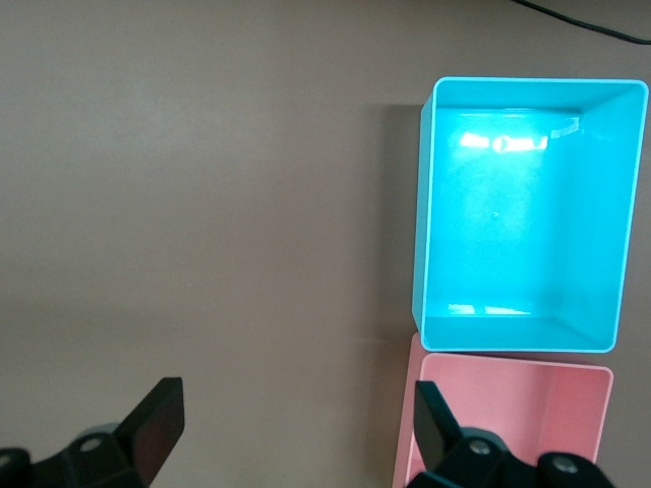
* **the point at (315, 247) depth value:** 20.9 inches
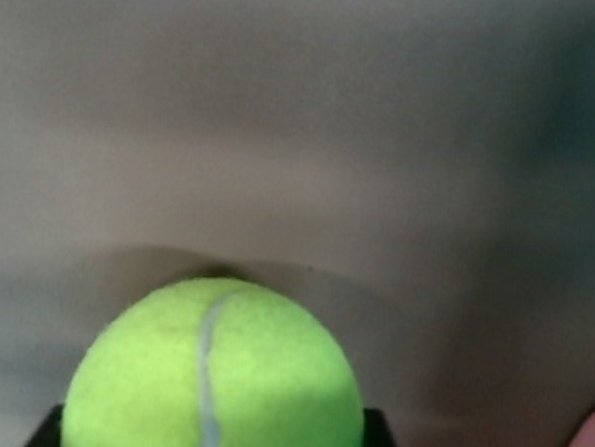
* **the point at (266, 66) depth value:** 5.6 inches
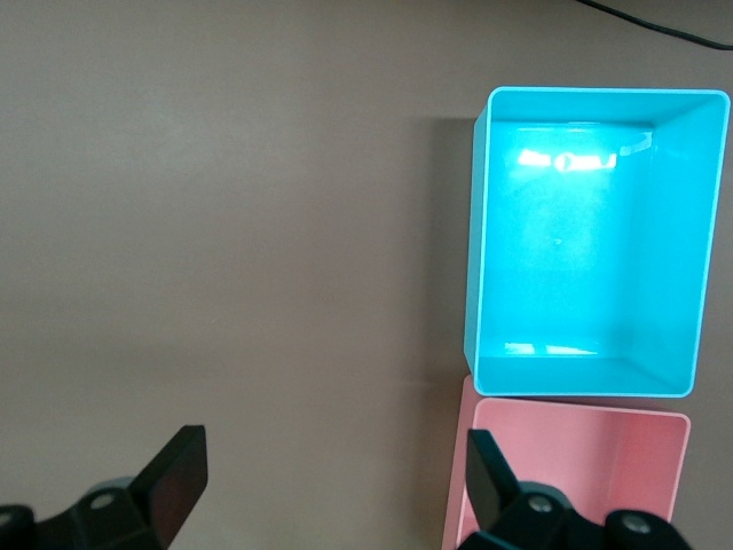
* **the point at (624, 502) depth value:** 21.6 inches
